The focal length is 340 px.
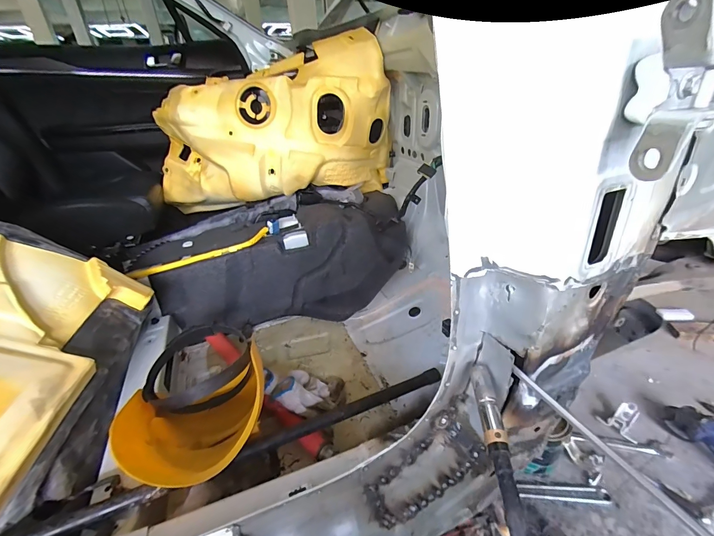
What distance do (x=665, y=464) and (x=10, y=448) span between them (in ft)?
4.795

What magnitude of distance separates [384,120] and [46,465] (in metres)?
1.182

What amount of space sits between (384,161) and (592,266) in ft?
3.428

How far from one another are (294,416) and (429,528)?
0.963 feet

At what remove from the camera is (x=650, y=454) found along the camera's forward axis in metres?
0.970

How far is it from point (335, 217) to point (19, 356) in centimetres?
74.7

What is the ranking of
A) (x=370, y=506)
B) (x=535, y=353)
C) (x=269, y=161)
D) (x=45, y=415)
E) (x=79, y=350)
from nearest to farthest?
(x=535, y=353), (x=370, y=506), (x=45, y=415), (x=79, y=350), (x=269, y=161)

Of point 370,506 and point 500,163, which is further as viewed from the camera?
point 370,506

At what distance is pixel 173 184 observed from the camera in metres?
1.321

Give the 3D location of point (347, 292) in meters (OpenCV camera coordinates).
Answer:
(-0.028, 0.071, 1.010)

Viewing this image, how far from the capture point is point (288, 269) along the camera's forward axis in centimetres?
100.7

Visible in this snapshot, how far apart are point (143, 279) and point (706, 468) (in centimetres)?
161.5

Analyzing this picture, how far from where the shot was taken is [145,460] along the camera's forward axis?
520mm

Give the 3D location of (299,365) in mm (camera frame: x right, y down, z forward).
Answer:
(-140, 238, 837)

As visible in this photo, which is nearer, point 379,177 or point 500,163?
point 500,163

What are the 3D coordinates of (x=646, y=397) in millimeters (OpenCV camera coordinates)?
(968, 433, 1149)

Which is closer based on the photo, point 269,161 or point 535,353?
point 535,353

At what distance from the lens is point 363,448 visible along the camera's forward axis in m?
0.548

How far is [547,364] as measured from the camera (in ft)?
1.301

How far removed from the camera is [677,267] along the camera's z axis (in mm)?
1096

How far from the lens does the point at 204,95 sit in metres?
1.144

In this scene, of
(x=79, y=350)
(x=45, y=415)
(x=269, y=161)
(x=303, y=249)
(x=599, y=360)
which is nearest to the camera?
(x=45, y=415)

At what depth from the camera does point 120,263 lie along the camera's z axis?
3.212 ft
